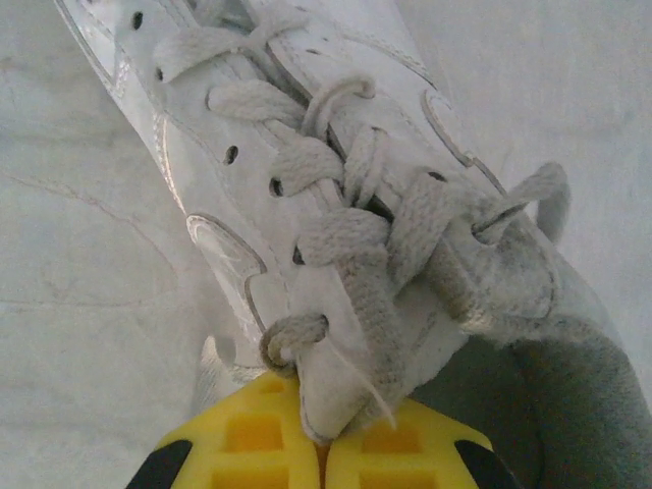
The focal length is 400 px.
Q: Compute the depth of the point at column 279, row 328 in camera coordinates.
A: 68 millimeters.
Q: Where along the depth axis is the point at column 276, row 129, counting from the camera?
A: It's 83 millimeters away.
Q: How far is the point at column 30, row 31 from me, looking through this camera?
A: 147 millimeters, roughly.
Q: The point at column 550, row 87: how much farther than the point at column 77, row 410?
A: About 53 millimeters.
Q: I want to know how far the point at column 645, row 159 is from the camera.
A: Approximately 215 millimeters.
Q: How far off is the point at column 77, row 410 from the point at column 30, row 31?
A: 142 millimeters or so.
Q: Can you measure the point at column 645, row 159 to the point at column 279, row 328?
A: Roughly 244 millimeters in a straight line.
